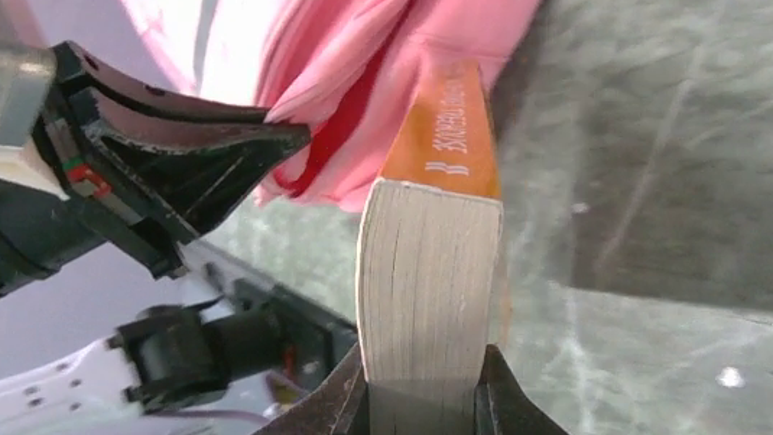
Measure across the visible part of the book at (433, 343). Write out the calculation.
Physical size ~ 2.2 cm
Opposite edges: (361, 346), (488, 341)
Size in the image = sqrt((488 - 361)**2 + (346 - 341)**2) = 127 px
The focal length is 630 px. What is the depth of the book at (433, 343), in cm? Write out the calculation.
Depth = focal length * physical size / size in the image = 630 * 2.2 / 127 = 10.9 cm
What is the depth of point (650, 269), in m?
0.293
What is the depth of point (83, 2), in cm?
69.1
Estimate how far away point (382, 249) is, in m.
0.104
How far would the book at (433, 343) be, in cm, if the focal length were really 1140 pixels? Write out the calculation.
Depth = focal length * physical size / size in the image = 1140 * 2.2 / 127 = 19.7 cm
